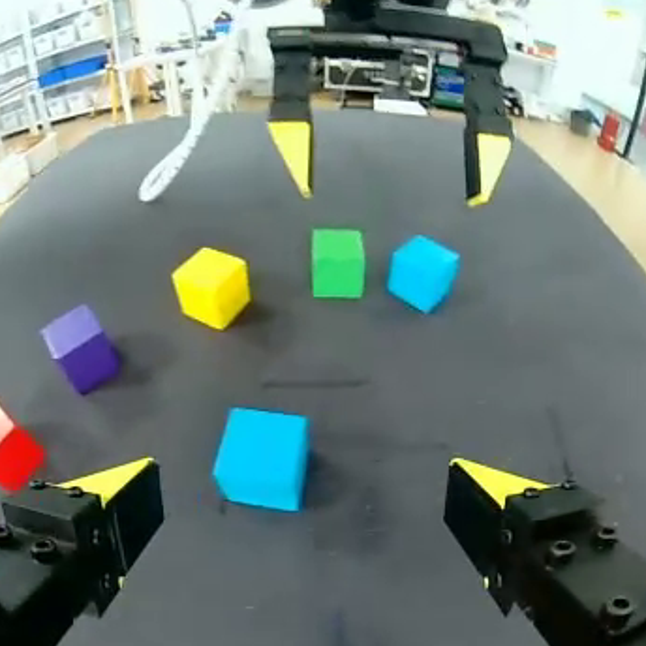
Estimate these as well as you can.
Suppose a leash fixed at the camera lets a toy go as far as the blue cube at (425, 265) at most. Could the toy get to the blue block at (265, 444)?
yes
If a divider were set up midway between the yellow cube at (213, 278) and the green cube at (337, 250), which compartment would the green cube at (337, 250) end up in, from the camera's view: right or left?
right
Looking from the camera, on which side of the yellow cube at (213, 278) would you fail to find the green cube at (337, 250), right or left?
left
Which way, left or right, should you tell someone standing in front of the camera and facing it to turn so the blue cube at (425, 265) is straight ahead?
left
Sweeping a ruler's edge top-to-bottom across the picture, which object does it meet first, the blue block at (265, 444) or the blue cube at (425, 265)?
the blue cube
